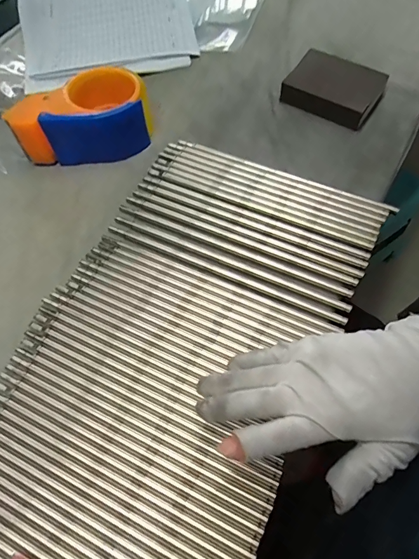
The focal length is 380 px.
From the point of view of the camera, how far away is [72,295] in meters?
0.346

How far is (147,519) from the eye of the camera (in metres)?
0.266

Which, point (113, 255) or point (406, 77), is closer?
point (113, 255)

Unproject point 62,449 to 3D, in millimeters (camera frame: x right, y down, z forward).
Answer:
(-113, 131, 291)

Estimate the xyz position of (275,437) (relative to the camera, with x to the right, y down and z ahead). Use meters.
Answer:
(0.041, 0.098, 0.234)

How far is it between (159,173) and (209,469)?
0.947ft

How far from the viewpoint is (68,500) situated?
27.6 centimetres

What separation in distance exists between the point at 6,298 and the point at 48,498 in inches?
6.98

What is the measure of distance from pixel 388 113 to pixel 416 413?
343 millimetres

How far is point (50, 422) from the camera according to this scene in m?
0.300

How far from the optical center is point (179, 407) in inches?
11.71

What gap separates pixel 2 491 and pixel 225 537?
0.168 meters

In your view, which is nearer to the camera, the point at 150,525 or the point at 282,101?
the point at 150,525

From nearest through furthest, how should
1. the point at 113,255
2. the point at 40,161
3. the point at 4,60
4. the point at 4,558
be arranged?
the point at 4,558 → the point at 113,255 → the point at 40,161 → the point at 4,60

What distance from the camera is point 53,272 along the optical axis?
36.1 centimetres

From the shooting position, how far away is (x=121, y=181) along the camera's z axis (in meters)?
0.403

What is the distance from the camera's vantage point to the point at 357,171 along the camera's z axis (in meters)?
0.392

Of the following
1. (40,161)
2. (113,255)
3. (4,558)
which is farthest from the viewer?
(40,161)

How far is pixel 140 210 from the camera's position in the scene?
38.6 centimetres

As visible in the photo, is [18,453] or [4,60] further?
[4,60]

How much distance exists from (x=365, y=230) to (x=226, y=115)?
213 millimetres

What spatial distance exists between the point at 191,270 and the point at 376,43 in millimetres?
391

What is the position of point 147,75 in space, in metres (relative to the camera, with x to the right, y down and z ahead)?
(-0.079, -0.258, 0.479)
